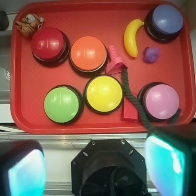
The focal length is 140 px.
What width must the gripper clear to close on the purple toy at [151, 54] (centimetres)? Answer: 3.2 centimetres
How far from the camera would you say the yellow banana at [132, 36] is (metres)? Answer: 0.285 metres
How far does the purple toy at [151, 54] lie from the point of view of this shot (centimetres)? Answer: 28.0 centimetres
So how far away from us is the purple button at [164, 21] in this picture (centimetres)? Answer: 27.4 centimetres
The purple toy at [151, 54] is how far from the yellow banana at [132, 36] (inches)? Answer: 2.2 inches
